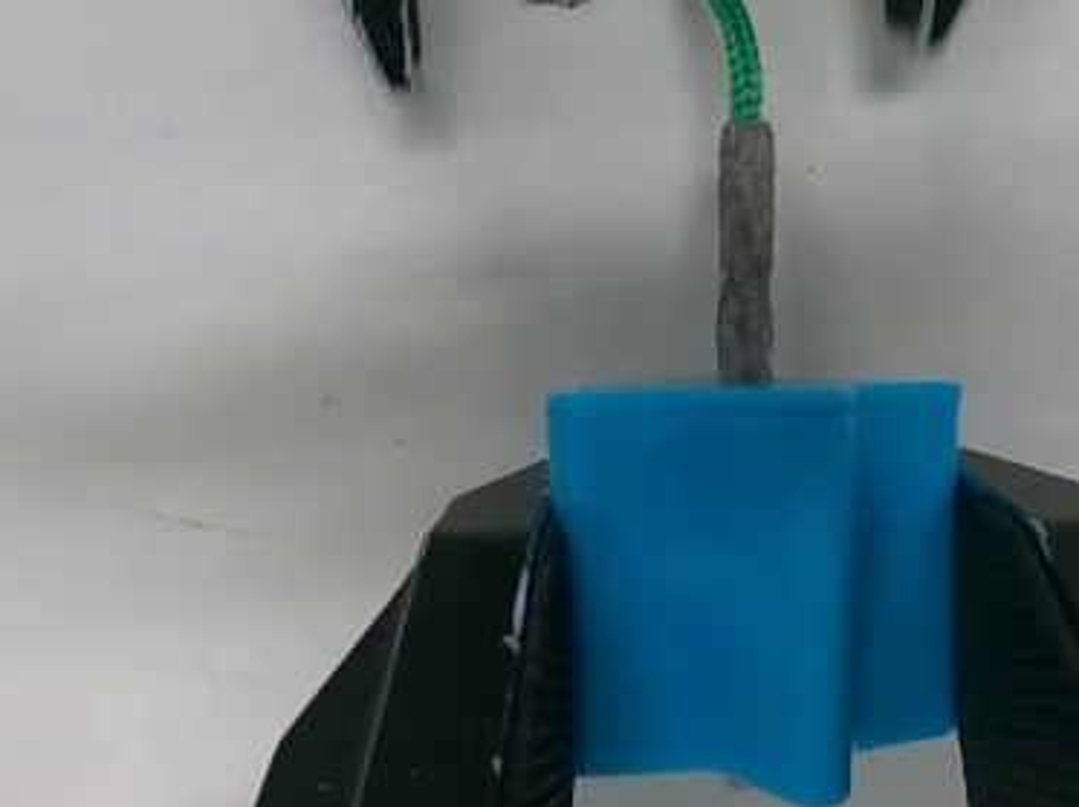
What gripper opening do I need for the blue block at pixel (753, 530)? Answer in centimeters. Leave out the unit. Answer: 2.8
From this vantage point, how far off is the blue block at pixel (753, 530)? Answer in centimeters. Leave out the unit. Answer: 8.0
